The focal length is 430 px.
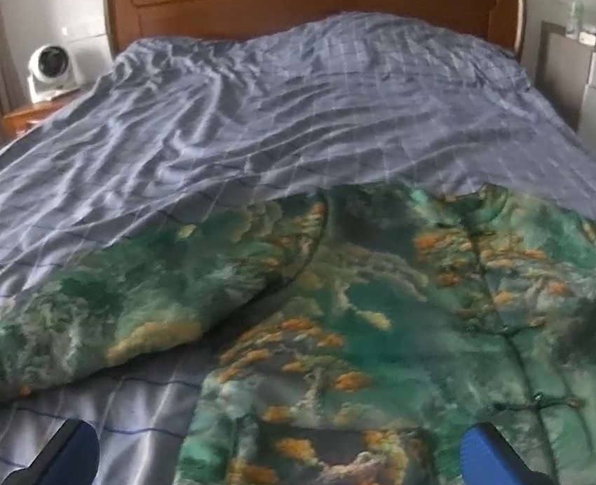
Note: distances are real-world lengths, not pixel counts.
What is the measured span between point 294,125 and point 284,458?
0.747m

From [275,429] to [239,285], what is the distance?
0.150 meters

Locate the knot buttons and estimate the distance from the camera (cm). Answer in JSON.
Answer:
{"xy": [547, 399], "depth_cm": 29.3}

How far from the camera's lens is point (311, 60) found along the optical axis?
1412mm

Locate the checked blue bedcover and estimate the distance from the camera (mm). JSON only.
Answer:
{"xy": [281, 118], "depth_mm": 973}

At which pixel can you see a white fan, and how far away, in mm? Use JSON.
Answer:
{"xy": [53, 69], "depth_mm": 1806}

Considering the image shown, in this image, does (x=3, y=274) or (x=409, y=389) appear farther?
(x=3, y=274)

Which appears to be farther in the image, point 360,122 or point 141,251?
point 360,122

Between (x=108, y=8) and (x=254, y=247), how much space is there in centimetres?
183.2

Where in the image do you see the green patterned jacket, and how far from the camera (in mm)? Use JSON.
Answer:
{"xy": [421, 363], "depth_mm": 336}

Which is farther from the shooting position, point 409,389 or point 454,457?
point 409,389

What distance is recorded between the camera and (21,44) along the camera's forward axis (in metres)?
1.884

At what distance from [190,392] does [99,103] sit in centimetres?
112.8

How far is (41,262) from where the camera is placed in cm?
47.4

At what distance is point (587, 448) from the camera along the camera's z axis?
244mm

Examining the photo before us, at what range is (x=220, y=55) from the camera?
1.516 m

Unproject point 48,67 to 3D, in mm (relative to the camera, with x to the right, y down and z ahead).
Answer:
(-1221, -925, 1782)

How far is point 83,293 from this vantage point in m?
0.386

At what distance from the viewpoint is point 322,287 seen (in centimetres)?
42.4

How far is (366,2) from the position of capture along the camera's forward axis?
5.318ft

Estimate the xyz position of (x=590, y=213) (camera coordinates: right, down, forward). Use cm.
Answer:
(48.3, -6.5, 59.7)
